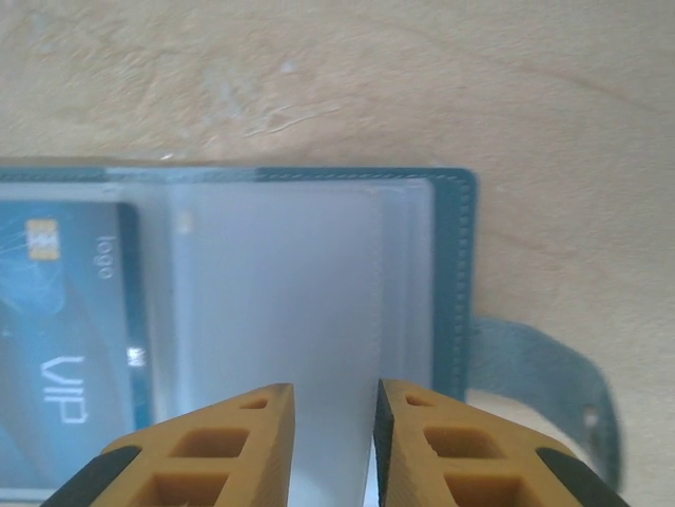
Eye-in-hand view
Could you estimate how far the blue VIP card at pixel (63, 317) is from the camera (cm)? No need to be exact.
Approximately 12 cm.
How far away from the viewer does the spot at pixel (361, 45) sit (cm)? No need to be exact.
The spot at pixel (361, 45) sits about 11 cm away.
From the blue VIP card at pixel (63, 317), how far is the spot at pixel (171, 188) (cm)? No need to be exact.
Best guess: 5 cm.
What's the z-distance of the spot at pixel (214, 94) from the camera (cm)? No need to be exact.
11 cm, roughly.
Quick one: depth of the spot at pixel (598, 34) (cm)? No need to be exact.
Close to 11 cm.
How much distance separates the camera from the spot at pixel (85, 290) (cm)? No need to be exact.
That's 12 cm.
What's the range from the camera to the spot at pixel (87, 37) (cm)? No need to be exact.
Approximately 11 cm.
Would you say the spot at pixel (171, 188) lies more than 30 cm from where the camera is? Write 1 for yes and 0 for no.
0
